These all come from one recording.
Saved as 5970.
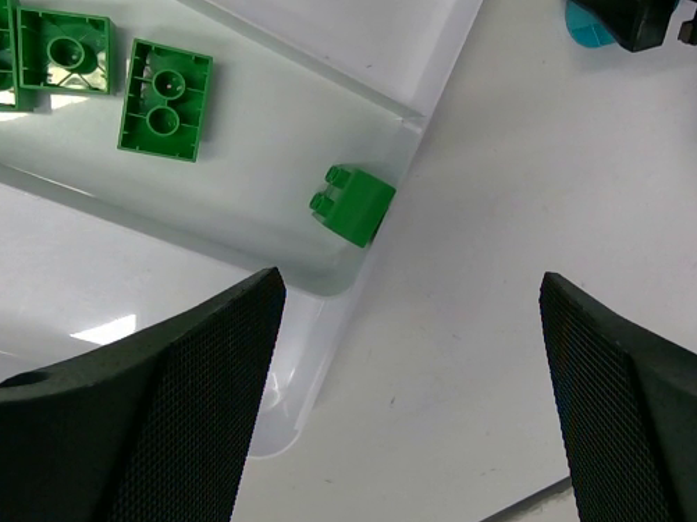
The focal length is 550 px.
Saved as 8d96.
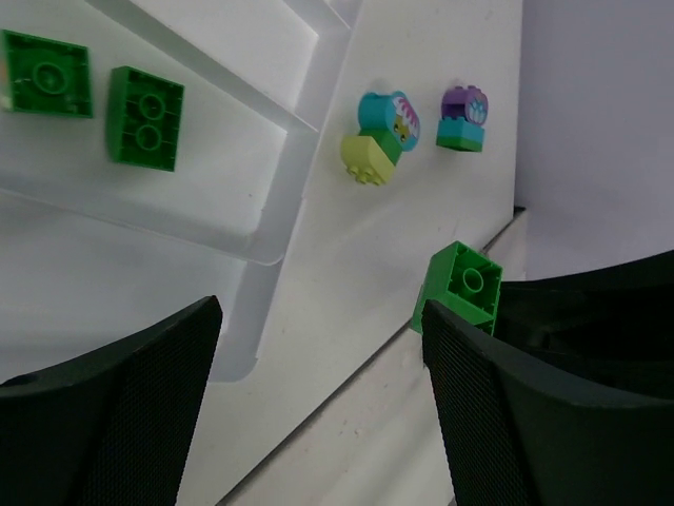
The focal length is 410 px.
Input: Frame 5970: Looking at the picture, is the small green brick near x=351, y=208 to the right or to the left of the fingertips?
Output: left
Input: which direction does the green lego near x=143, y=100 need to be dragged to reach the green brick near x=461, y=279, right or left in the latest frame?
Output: right
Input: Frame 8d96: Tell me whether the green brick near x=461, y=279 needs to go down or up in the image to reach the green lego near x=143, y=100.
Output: up
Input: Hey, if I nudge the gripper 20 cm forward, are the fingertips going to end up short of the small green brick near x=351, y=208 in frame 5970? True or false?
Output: False.
